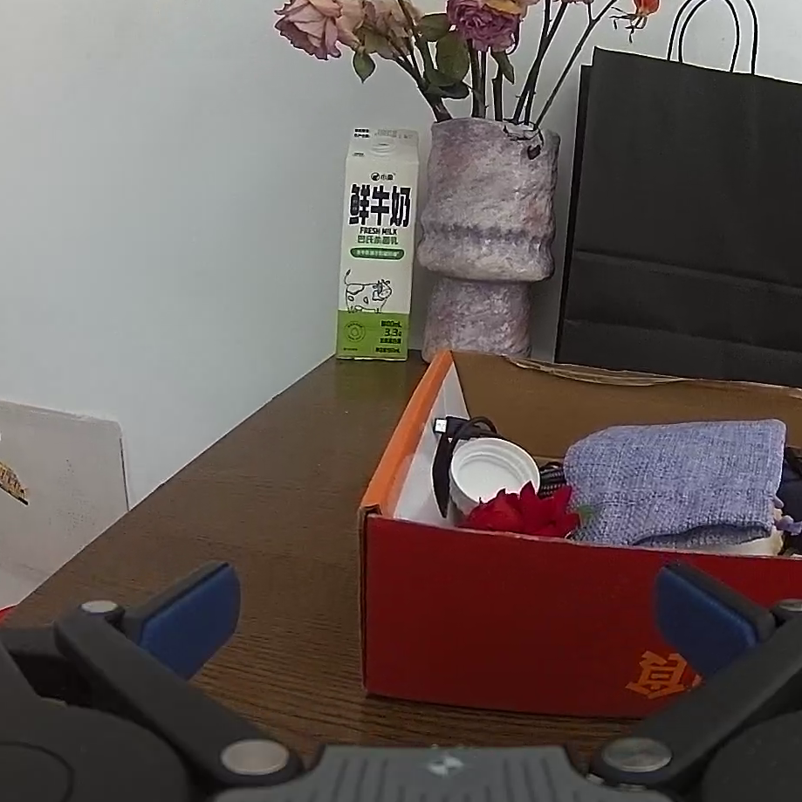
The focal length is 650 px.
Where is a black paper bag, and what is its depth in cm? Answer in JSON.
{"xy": [707, 178], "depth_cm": 54.3}
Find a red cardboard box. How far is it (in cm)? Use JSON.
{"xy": [479, 620], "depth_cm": 18.6}
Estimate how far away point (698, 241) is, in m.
0.556
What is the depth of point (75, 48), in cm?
69.1
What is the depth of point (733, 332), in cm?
56.9
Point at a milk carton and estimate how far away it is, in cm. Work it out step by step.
Position in the image: (382, 162)
Endpoints: (342, 242), (413, 246)
Apparent span = √((413 − 342)² + (246 − 242)²) = 71 px
Real span ≈ 7.0 cm
Depth = focal length × real span ÷ apparent span = 650 × 7.0 ÷ 71 = 64.1 cm
